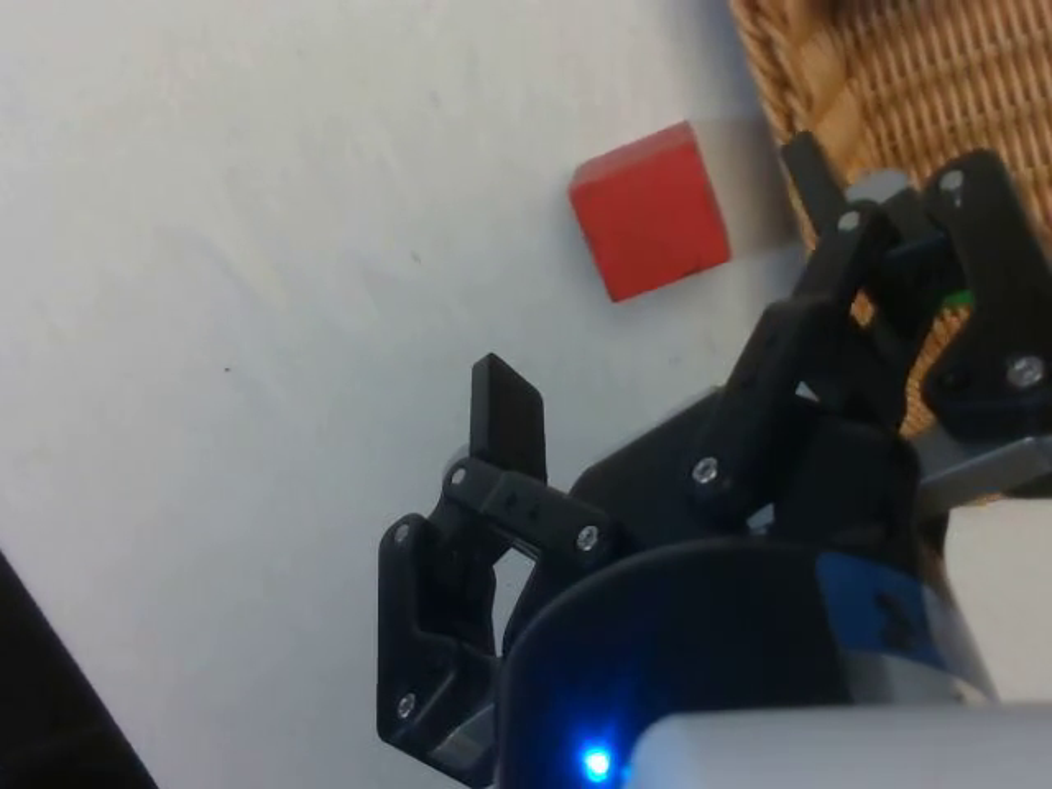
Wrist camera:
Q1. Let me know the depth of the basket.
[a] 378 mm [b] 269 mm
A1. [a] 378 mm

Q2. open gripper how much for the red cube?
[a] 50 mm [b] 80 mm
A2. [a] 50 mm

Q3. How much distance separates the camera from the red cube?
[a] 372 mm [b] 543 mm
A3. [a] 372 mm

